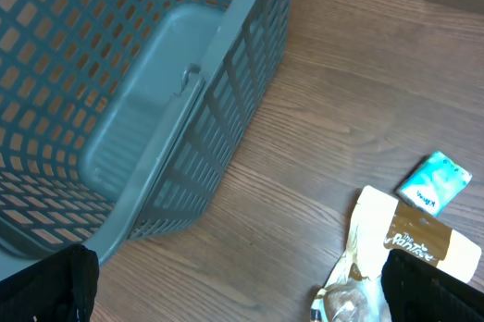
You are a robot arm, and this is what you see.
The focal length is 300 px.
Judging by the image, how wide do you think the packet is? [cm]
7.8 centimeters.
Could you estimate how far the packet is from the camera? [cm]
37.8 centimeters.
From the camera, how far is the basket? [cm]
47.9 centimeters.
